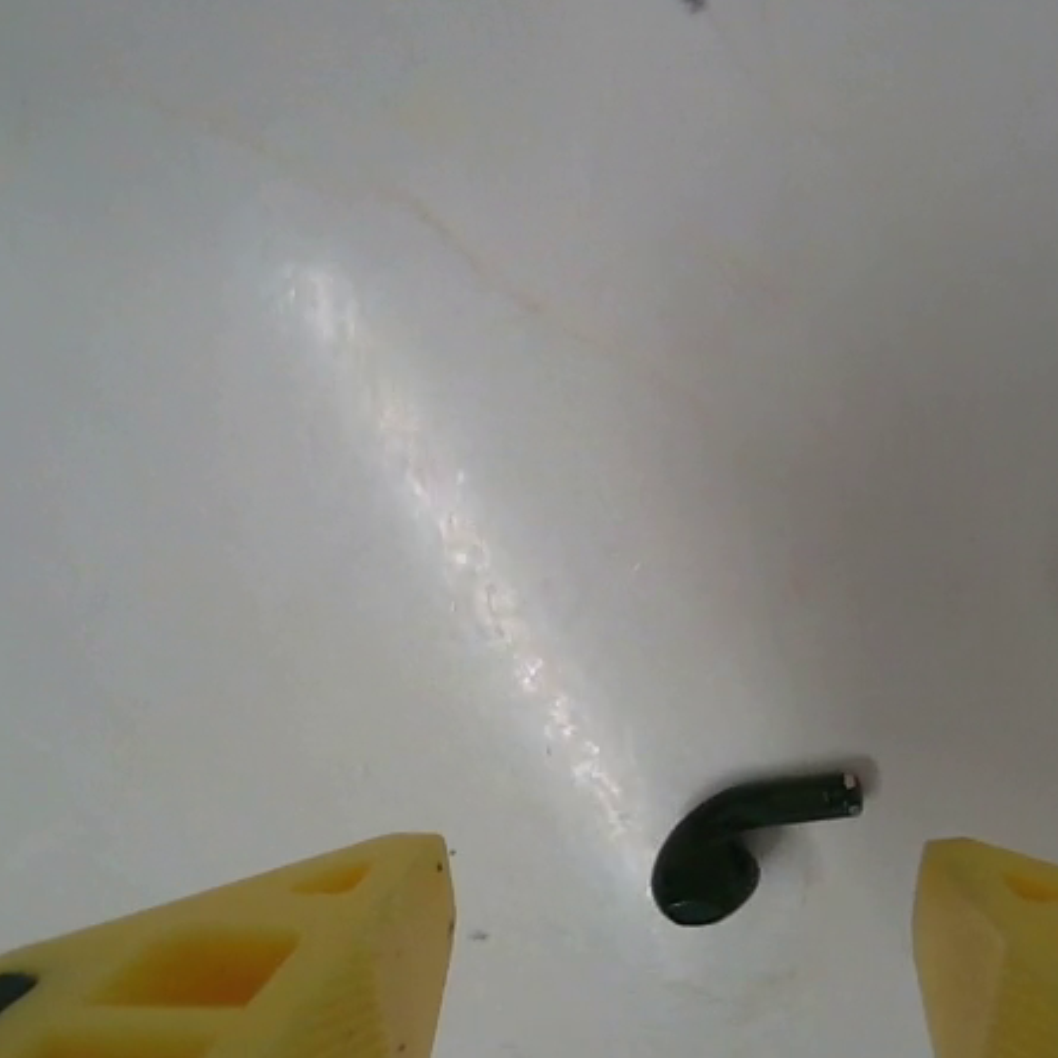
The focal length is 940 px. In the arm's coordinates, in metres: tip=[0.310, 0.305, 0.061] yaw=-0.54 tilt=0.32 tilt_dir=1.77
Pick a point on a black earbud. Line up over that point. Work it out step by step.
Black earbud: pixel (704, 878)
Spot straight below the gripper: (746, 713)
Gap right in the image ≈ -0.003 m
Gap up in the image ≈ -0.022 m
Image right, in the arm's axes = (cos(yaw), sin(yaw)) = (cos(-0.54), sin(-0.54)) = (0.858, -0.514)
Image up, in the arm's axes = (-sin(yaw), cos(yaw)) = (0.514, 0.858)
Move = gap right · image right + gap up · image up = -0.003 · (0.858, -0.514) + (-0.022) · (0.514, 0.858) = (-0.014, -0.017) m
Target = tip + move = (0.310, 0.305) + (-0.014, -0.017) = (0.296, 0.288) m
Distance to move = √((-0.014)² + (-0.017)²) = 0.022 m
Lined up to begin with (within 0.02 m)? 0.022 ≥ 0.02, so no
